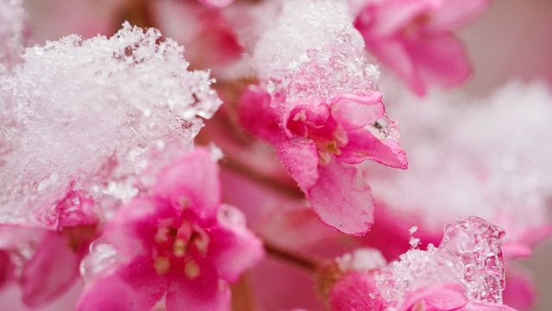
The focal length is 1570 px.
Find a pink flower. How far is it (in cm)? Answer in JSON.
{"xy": [328, 149], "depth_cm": 11.1}
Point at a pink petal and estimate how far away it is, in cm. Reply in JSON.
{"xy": [234, 244], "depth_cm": 10.7}
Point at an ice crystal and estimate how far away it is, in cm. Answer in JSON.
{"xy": [452, 263], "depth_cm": 10.9}
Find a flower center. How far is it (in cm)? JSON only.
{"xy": [179, 248], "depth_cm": 10.9}
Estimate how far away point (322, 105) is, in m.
0.109
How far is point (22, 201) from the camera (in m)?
0.109
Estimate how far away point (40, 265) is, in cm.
11.9
